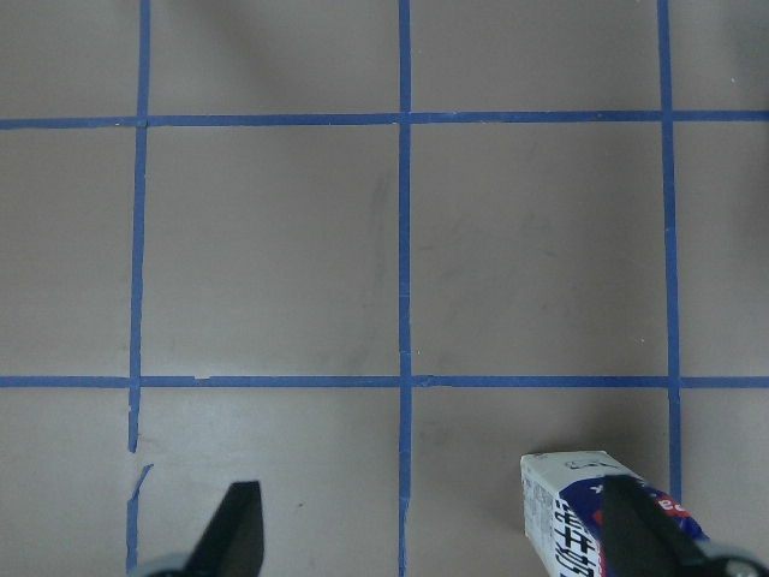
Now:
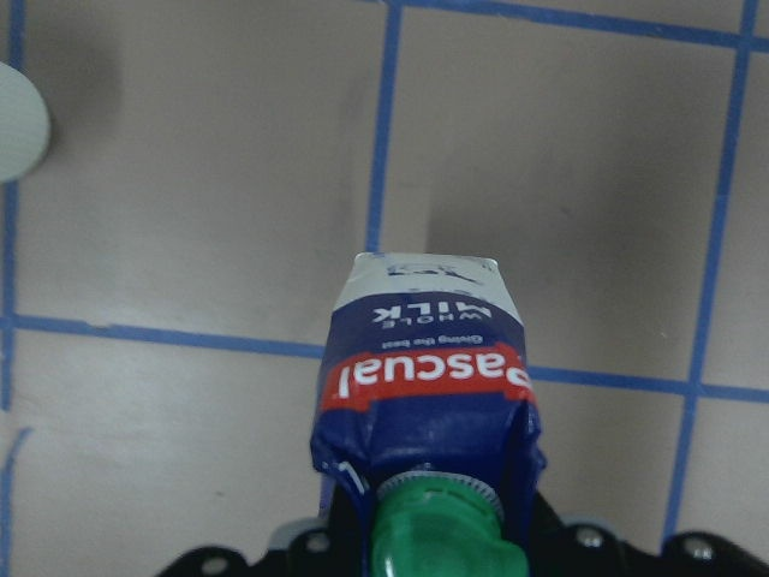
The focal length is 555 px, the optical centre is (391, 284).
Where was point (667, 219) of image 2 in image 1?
[629, 251]
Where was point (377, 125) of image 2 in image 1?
[399, 206]
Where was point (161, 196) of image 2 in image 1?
[245, 275]
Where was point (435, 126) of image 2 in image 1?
[442, 202]
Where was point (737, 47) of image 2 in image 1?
[661, 120]
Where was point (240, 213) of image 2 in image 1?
[304, 281]
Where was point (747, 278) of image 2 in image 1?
[703, 290]
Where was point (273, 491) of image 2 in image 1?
[344, 500]
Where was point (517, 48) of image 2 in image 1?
[495, 140]
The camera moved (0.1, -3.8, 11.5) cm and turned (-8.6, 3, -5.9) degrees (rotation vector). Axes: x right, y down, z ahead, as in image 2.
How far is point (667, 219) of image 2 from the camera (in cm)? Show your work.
In image 1: (629, 251)
Lens distortion: small
Corrected for the turn = (629, 251) rotated by (8.6, -3, 5.9) degrees = (605, 191)
Disparity in x = 605 - 667 = -62 px
Pixels from centre = 605 - 391 = 214 px
Depth = (focal length * move right - pixels from centre * move ahead) / disparity = (555 * 0.1 - 214 * 11.5) / (-62) = (55.5 - 2461) / (-62) = -2405.5 / (-62) = 38.8 cm
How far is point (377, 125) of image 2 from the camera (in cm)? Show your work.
In image 1: (399, 206)
Lens distortion: small
Corrected for the turn = (399, 206) rotated by (8.6, -3, 5.9) degrees = (382, 118)
Disparity in y = 118 - 125 = -7 px, too small to triangulate
Depth ~ 37.4 cm
